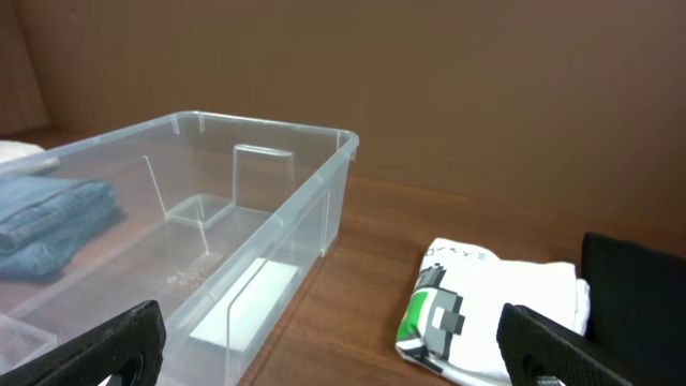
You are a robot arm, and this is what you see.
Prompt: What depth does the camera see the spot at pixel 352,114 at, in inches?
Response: 24.3 in

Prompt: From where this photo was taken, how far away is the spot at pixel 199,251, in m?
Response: 0.419 m

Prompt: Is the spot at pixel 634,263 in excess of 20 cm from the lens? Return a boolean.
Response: true

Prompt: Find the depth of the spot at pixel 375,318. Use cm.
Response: 34.1 cm

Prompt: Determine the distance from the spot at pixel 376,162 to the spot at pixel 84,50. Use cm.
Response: 69.1 cm

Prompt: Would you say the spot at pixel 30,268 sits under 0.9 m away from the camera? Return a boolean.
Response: true

